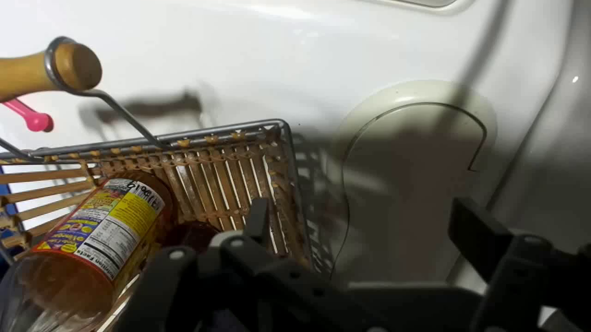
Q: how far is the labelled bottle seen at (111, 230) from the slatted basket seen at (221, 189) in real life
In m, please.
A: 0.109 m
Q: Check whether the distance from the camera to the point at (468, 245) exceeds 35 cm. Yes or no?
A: no
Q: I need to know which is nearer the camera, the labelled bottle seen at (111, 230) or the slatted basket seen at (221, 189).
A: the labelled bottle
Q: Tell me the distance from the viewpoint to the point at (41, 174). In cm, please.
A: 30.6 cm
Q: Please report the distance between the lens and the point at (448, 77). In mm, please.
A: 277 mm
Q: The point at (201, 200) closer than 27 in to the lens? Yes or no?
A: yes
